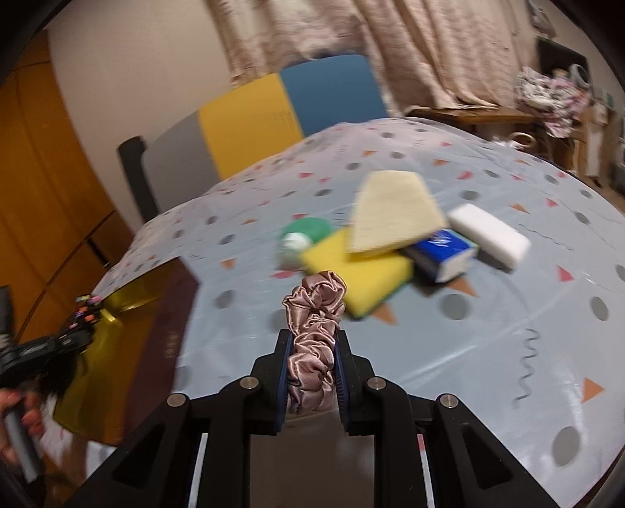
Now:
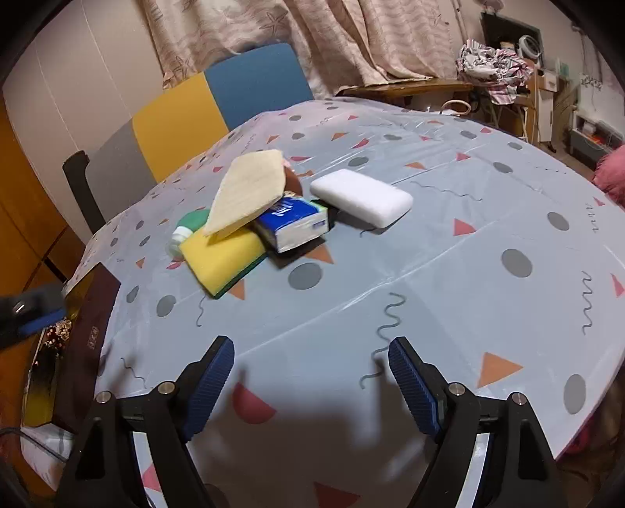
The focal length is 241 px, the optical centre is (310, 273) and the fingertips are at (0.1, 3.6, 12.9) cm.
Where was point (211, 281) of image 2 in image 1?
[362, 302]
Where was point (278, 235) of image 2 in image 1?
[442, 266]
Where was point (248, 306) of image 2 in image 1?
[401, 331]
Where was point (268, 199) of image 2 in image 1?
[428, 227]
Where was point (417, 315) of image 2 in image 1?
[548, 347]
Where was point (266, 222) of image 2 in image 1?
[429, 251]
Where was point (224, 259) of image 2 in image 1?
[377, 280]
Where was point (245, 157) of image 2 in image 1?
[382, 175]
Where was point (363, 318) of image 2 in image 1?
[510, 349]
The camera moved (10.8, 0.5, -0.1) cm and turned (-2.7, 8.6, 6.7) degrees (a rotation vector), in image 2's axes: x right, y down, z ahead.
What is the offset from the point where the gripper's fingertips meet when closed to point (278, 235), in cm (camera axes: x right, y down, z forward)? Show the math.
In image 1: (442, 266)
Lens distortion: too large to triangulate
Depth by eye: about 19.4 cm
Right of the camera = (x - centre x) * depth / focal length = (278 - 310) * 19.4 / 241 = -2.6 cm
Down from the camera = (y - centre y) * depth / focal length = (235 - 273) * 19.4 / 241 = -3.1 cm
Offset = (right, down, depth) - fingertips = (-2.6, -3.1, 19.4) - (0.1, 3.6, 12.9) = (-2.7, -6.7, 6.5) cm
Between the fingers? no
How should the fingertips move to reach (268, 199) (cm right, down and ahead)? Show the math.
In image 1: (428, 227)
Lens distortion: too large to triangulate
Depth by eye: about 20.5 cm
Right of the camera: about -3.7 cm
Down from the camera: about -6.6 cm
Offset = (right, down, depth) - fingertips = (-3.7, -6.6, 20.5) - (0.1, 3.6, 12.9) = (-3.8, -10.2, 7.6) cm
Between the fingers? no
